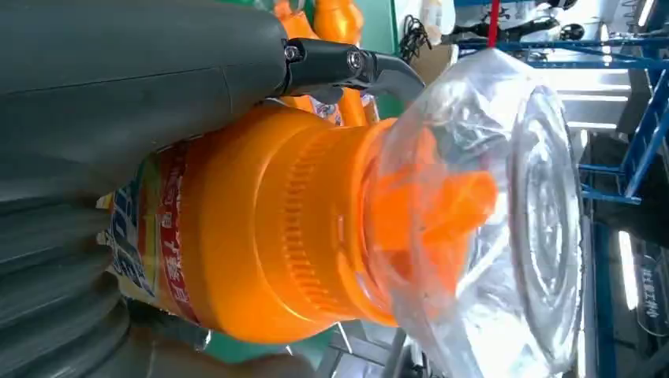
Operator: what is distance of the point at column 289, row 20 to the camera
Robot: Roughly 0.375 metres from the viewpoint.
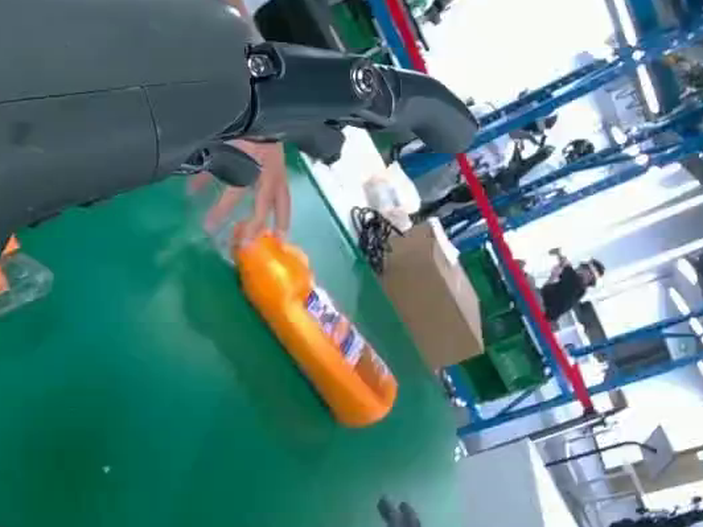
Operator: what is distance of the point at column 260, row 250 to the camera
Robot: Roughly 0.563 metres from the viewpoint.
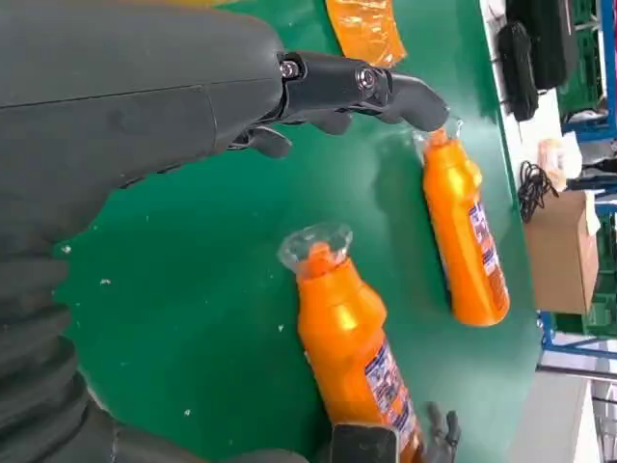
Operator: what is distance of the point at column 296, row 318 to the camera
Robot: Roughly 0.360 metres from the viewpoint.
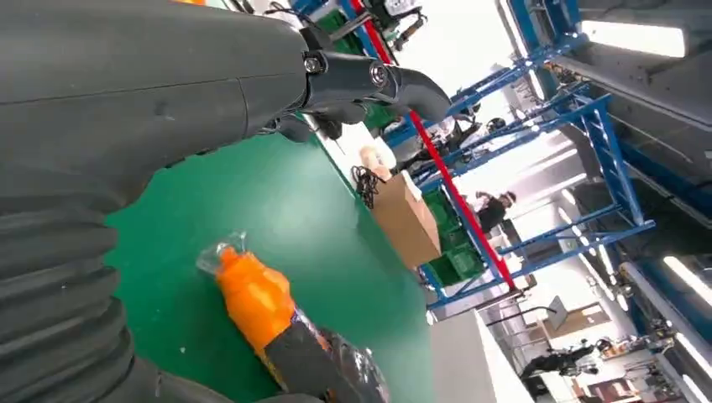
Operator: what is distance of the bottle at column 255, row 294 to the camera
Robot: Roughly 0.371 metres from the viewpoint.
